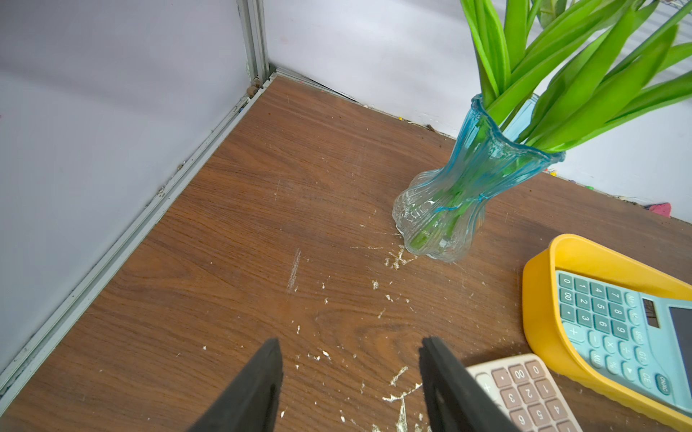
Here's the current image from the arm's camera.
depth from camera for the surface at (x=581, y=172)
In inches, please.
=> 18.5 in
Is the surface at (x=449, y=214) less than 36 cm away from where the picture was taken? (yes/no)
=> yes
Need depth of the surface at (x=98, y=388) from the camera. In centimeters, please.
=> 22.2 cm
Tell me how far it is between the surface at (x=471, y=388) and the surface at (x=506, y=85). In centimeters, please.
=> 19.5 cm
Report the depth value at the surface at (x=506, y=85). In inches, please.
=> 7.1 in
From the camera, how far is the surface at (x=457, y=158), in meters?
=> 0.235 m
